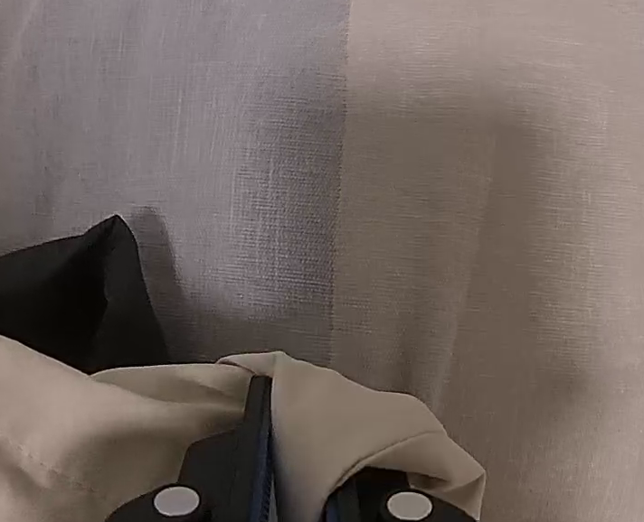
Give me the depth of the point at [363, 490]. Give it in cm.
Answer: 9.1 centimeters
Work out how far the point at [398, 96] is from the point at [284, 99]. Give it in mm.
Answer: 38 millimeters
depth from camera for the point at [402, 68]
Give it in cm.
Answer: 18.1 centimeters
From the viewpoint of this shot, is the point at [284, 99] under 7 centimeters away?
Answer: nope
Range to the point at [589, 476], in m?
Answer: 0.172 meters
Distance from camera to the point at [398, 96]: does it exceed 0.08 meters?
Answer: yep
